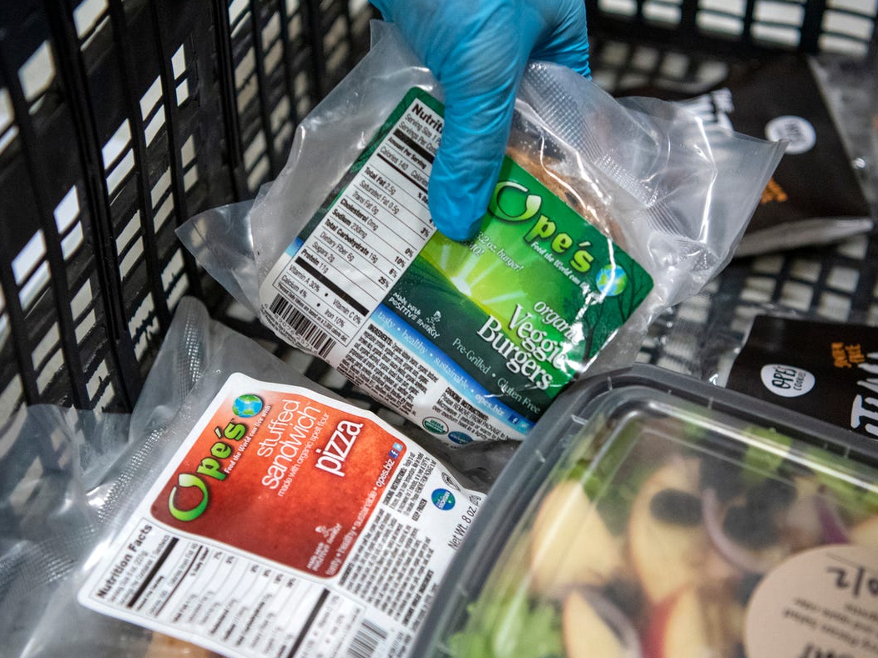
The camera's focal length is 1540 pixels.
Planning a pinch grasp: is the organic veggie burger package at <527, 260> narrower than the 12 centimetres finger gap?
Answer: no
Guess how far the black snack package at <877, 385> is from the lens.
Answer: around 69.9 centimetres
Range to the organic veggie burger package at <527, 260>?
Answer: around 62.9 centimetres
